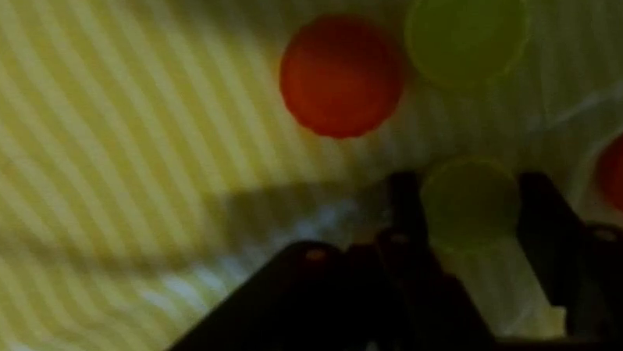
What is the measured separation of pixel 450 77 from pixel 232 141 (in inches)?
2.35

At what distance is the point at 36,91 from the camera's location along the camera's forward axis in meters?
0.149

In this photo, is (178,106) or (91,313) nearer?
(178,106)

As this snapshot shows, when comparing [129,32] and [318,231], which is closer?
[129,32]

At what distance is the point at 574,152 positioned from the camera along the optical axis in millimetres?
155

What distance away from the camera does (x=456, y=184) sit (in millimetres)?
154

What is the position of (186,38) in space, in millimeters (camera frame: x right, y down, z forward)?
(-30, -34, 142)

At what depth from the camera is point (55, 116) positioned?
152 millimetres

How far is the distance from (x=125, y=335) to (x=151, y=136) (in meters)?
0.066

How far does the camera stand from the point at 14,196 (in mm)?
162

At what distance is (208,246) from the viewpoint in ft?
0.553

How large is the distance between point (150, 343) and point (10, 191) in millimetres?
60

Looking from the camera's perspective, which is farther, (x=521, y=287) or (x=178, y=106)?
(x=521, y=287)

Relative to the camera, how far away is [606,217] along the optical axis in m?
0.165

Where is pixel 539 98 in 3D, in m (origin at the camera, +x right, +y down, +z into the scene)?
(0.061, -0.020, 0.147)

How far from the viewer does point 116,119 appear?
0.152 metres

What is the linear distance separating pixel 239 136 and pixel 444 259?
0.070 m
